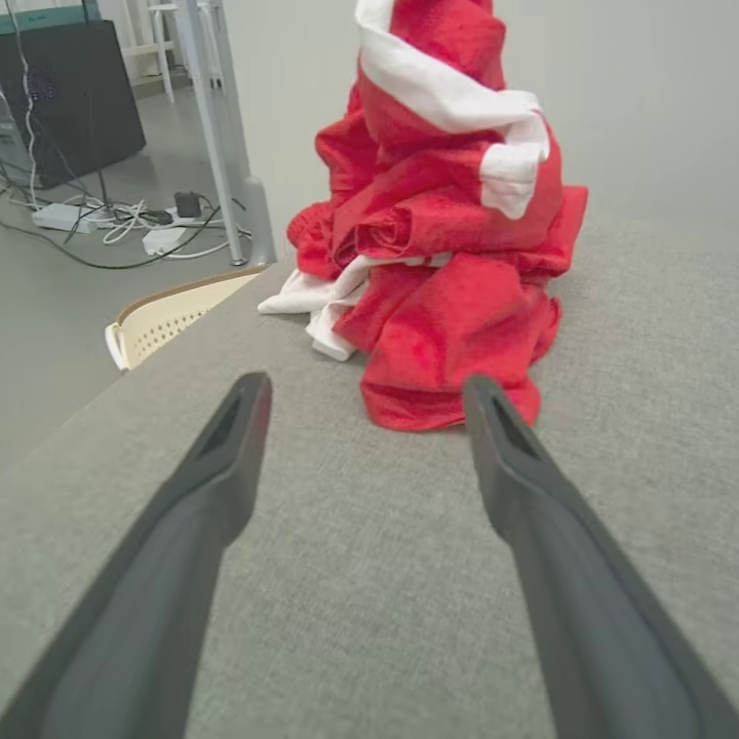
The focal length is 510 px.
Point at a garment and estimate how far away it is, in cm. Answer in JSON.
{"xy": [445, 237], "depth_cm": 20.4}
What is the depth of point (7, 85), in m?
1.360
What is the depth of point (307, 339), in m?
0.292
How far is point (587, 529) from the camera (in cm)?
6.9
